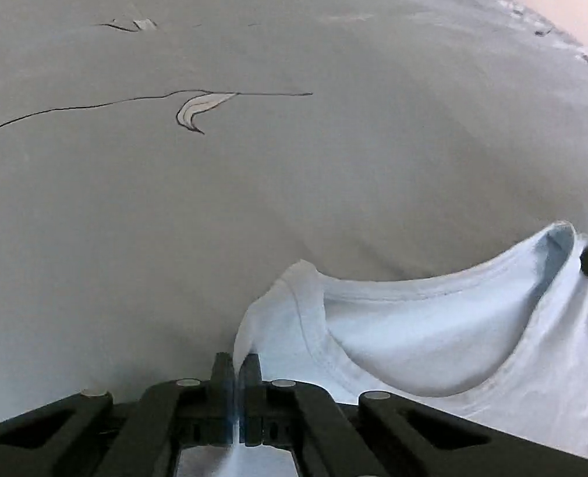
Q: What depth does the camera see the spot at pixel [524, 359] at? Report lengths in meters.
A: Approximately 0.20 m.
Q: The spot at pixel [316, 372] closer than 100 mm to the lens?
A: no
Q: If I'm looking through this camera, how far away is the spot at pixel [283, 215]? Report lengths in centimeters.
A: It's roughly 25 cm from the lens.
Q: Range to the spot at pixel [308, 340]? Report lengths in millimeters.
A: About 166 mm.
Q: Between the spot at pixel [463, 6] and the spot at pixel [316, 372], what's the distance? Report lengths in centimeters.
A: Best guess: 87 cm.
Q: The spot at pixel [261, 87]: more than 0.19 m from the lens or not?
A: yes
